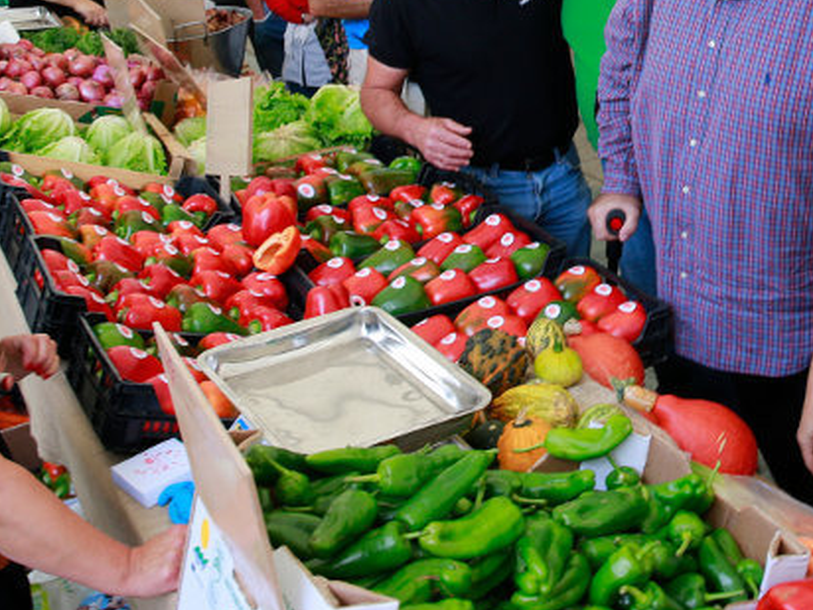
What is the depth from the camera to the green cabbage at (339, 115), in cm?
442.8
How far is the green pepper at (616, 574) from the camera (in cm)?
165.6
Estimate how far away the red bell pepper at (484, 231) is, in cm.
311.7
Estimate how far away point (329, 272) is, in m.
3.008
